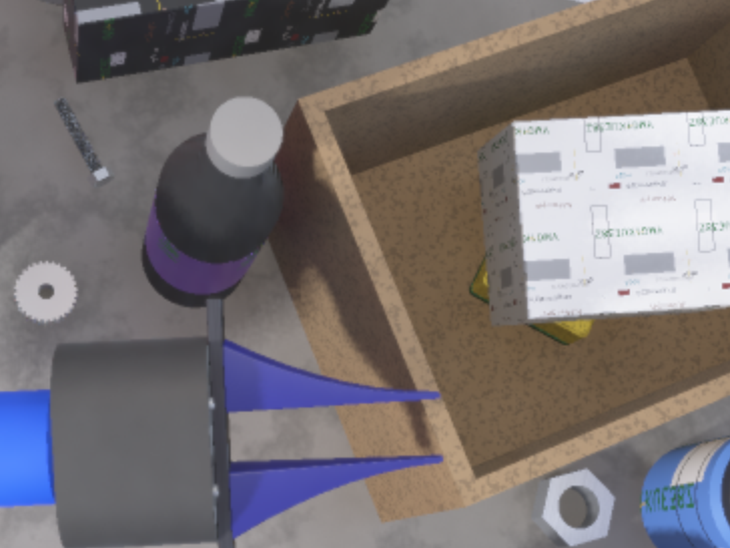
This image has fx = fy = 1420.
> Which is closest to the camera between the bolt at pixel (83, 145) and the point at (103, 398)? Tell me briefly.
The point at (103, 398) is in front.
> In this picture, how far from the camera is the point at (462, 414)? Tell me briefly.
Roughly 81.4 cm.
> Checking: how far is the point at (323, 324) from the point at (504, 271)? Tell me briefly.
About 10.0 cm, straight-line.
